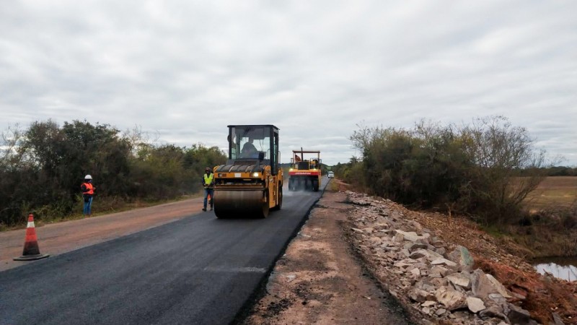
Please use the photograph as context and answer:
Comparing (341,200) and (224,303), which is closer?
(224,303)

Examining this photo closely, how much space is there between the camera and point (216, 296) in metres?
4.99

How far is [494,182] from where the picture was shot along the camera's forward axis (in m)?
23.1

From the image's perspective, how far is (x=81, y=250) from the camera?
7762mm

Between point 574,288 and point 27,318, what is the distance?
12.3m

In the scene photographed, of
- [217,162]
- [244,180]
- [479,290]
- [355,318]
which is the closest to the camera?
[355,318]

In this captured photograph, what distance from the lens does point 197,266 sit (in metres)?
6.49

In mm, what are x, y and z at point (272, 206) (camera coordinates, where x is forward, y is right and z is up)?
(13203, -554, -1513)

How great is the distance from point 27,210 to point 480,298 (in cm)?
1618

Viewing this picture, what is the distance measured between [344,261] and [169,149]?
25441mm

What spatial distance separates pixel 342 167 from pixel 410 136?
1499 inches

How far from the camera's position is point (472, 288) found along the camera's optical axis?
230 inches

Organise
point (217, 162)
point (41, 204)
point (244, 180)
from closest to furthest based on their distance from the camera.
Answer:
1. point (244, 180)
2. point (41, 204)
3. point (217, 162)

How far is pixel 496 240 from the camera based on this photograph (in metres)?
20.0

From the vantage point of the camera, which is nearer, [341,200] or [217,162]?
[341,200]

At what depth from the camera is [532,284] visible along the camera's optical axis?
25.7 ft

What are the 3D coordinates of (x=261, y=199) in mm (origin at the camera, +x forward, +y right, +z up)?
(11531, -806, -1107)

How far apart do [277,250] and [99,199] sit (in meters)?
14.1

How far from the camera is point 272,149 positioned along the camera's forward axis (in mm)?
13094

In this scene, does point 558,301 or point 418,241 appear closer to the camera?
point 558,301

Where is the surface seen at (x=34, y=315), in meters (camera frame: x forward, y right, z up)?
(4.36, -2.86, -1.73)

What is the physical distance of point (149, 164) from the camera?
23953 mm

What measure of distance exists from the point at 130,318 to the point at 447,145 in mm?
23605
